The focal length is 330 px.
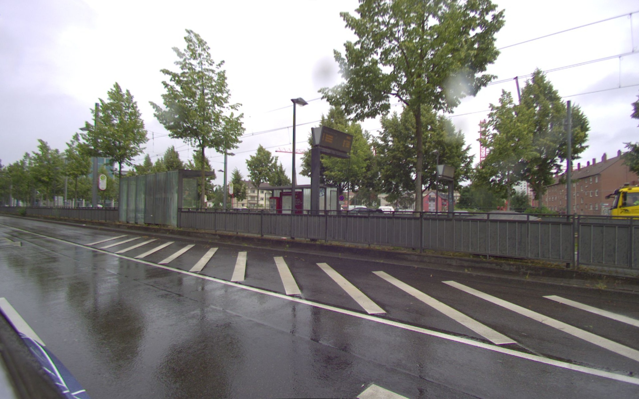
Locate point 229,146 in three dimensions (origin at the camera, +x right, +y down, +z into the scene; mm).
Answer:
(-3711, -2223, 14517)

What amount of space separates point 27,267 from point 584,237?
1215 centimetres

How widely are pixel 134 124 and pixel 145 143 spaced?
6.30ft

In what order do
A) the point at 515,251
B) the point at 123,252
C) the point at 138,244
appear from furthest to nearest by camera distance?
the point at 138,244 > the point at 123,252 > the point at 515,251

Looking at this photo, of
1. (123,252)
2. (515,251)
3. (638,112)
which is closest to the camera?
(515,251)

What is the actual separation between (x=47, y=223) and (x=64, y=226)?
19.5ft

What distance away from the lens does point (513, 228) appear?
6.53 metres

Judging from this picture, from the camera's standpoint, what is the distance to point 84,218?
2424 centimetres

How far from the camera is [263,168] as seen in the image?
28918 millimetres

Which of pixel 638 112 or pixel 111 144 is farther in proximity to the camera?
pixel 638 112

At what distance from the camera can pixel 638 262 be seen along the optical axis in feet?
17.6

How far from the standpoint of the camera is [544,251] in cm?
617

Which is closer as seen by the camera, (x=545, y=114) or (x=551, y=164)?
(x=545, y=114)

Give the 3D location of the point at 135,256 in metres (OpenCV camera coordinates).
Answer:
(-5.40, 1.72, 10.03)

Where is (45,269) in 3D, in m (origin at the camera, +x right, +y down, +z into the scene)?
(-6.43, 1.65, 7.92)

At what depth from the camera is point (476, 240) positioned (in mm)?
6971

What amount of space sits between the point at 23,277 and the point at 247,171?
22.3 meters

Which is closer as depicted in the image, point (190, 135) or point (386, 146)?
point (190, 135)

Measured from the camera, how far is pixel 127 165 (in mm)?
21405

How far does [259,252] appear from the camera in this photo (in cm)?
1031

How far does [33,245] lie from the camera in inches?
503

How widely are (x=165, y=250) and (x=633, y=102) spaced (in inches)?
1186

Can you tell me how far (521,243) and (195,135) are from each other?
39.6ft
